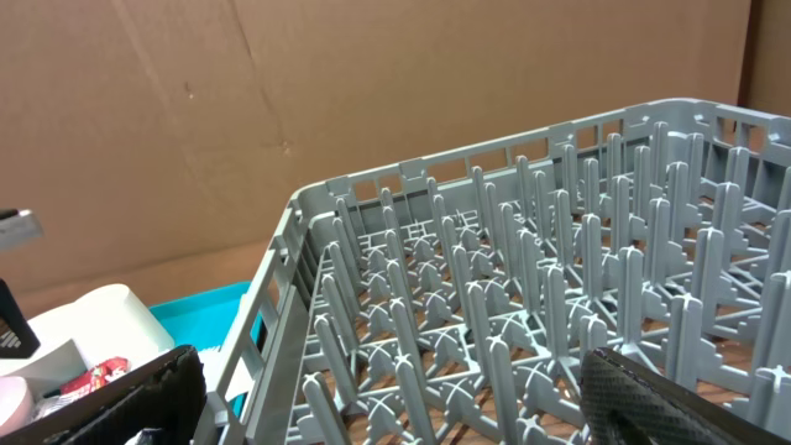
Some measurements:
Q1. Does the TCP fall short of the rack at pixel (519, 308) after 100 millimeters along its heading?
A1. yes

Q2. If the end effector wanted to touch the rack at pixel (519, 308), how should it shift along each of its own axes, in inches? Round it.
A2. It's 4 inches right, 6 inches down and 9 inches forward in the gripper's frame.

